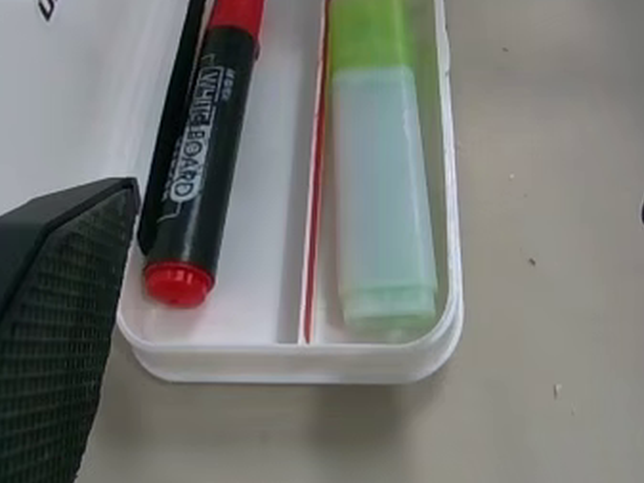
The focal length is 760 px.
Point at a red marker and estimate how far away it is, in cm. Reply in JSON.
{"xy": [180, 270], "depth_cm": 18.6}
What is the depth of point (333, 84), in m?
0.23
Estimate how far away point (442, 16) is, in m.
0.24
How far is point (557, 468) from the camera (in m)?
0.17
